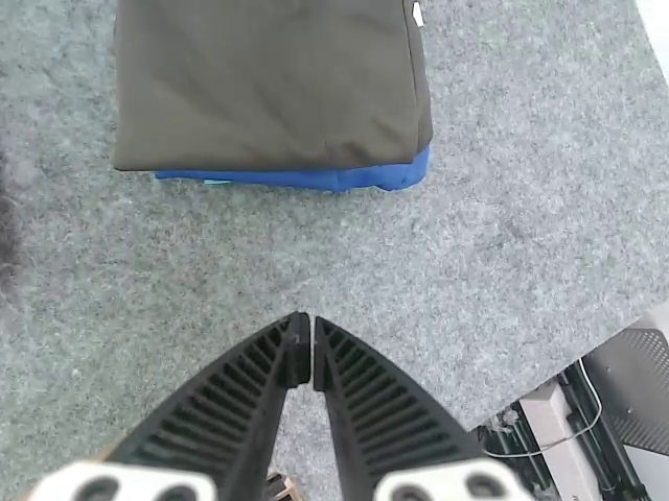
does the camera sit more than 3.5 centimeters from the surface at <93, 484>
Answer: yes
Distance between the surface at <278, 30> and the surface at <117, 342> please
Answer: About 17.6 centimeters, straight-line.
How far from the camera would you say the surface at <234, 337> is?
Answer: 26.1 centimeters or so.
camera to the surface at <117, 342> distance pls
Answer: Depth: 24.2 centimeters.
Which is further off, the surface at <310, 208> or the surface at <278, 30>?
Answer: Looks like the surface at <310, 208>.
